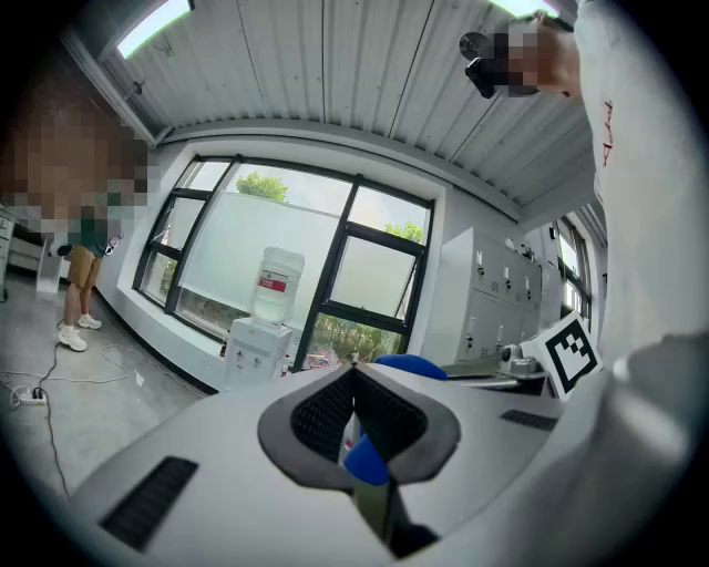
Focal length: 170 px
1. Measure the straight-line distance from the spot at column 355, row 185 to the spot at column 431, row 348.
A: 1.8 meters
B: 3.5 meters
A
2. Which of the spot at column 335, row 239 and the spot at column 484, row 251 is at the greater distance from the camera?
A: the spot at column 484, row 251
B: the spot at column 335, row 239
B
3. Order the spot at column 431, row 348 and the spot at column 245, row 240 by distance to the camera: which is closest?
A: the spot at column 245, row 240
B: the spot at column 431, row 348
B
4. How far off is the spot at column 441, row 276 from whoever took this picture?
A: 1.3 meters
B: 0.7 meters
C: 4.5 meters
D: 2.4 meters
A
